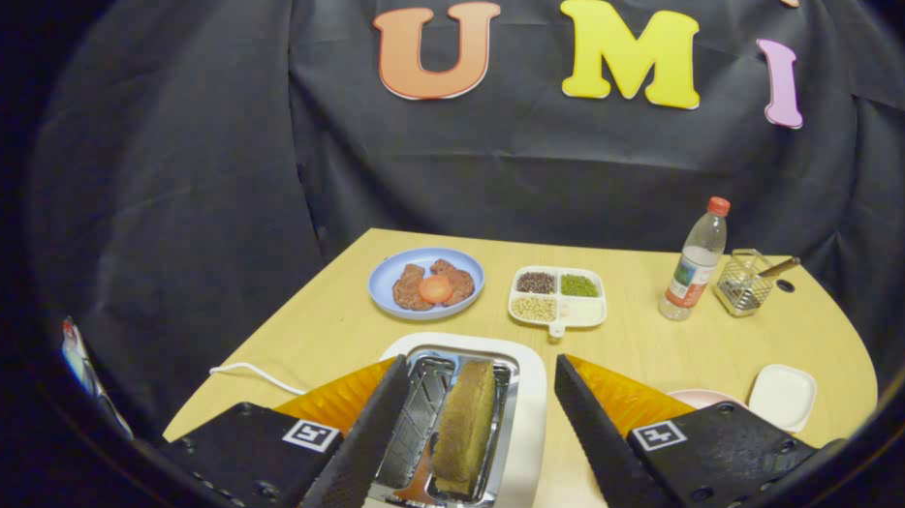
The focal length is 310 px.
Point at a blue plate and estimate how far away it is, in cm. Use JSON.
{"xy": [382, 279], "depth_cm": 52.4}
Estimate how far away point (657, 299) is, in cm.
49.6
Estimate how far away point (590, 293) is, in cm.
50.6
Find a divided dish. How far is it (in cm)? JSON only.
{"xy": [586, 315], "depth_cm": 45.0}
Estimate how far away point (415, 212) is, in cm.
79.6
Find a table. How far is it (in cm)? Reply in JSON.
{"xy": [639, 343], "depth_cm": 39.3}
